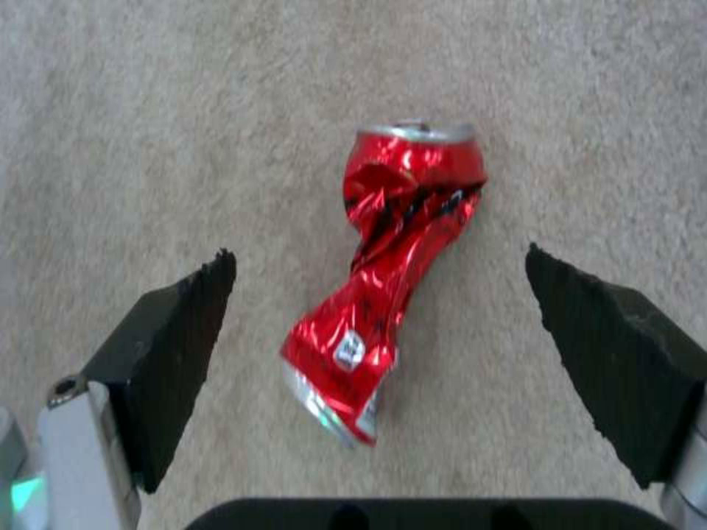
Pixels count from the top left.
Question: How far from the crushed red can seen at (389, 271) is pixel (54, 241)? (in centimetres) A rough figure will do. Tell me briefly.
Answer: Estimated: 27 cm.

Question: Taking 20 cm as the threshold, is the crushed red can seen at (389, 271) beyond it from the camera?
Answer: Nope

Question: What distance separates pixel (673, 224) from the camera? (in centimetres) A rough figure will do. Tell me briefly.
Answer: Looks like 14 cm.

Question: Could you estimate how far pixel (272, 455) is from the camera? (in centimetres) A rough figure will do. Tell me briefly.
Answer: Maybe 20 cm.

